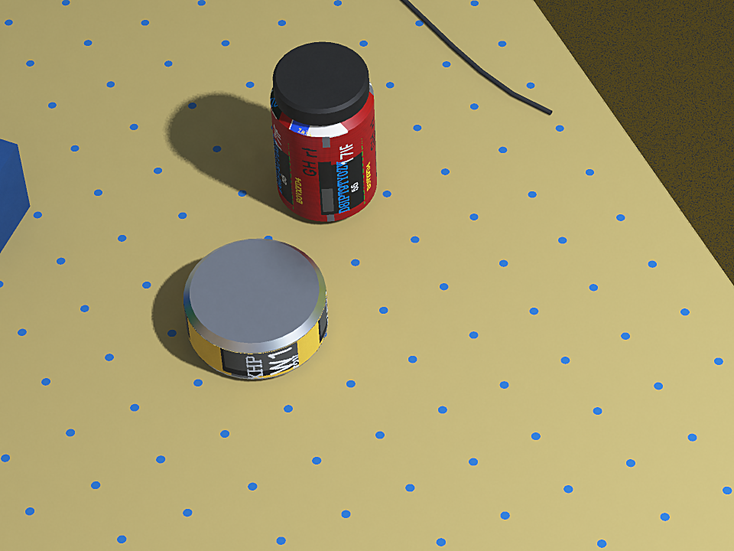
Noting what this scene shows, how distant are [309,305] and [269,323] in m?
0.03

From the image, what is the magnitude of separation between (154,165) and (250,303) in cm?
15.6

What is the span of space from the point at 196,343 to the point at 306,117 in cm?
14.9

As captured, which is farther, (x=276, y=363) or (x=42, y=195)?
(x=42, y=195)

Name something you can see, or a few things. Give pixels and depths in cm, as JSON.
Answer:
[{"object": "can", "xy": [255, 308], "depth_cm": 154.1}]

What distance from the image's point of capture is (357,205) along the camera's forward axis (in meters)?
1.61

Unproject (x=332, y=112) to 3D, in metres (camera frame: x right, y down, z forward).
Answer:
(-0.021, -0.096, 1.541)

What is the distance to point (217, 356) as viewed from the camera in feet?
5.05

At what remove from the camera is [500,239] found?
1.61 m

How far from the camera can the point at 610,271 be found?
5.233ft

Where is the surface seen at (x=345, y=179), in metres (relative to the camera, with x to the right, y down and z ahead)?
(-0.013, -0.058, 1.589)

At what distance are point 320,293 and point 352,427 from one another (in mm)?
82

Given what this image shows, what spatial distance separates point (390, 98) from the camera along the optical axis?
1.69 metres

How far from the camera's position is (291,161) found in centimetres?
158.1

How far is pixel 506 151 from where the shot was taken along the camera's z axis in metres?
1.66

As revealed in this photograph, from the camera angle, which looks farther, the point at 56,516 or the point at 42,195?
the point at 42,195

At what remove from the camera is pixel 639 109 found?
2692mm
